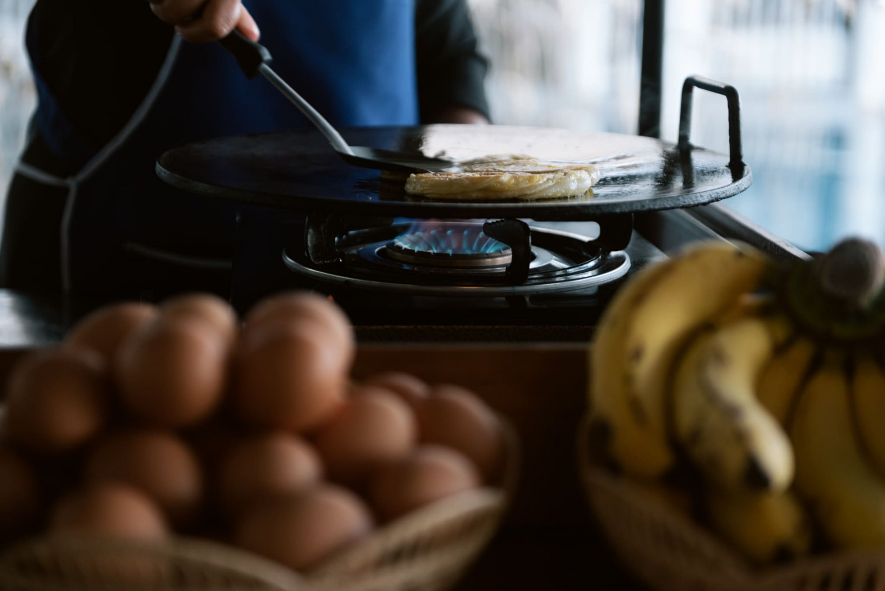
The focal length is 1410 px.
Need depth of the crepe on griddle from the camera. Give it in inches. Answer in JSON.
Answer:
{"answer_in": 36.5}
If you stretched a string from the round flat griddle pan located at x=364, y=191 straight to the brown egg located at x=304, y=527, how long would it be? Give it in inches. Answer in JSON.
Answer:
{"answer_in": 16.2}
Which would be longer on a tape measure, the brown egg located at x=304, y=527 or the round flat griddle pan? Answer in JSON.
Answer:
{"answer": "round flat griddle pan"}
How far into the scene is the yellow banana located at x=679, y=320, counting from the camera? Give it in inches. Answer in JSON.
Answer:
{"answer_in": 25.1}
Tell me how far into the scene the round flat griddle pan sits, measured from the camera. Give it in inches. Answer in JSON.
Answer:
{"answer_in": 37.1}
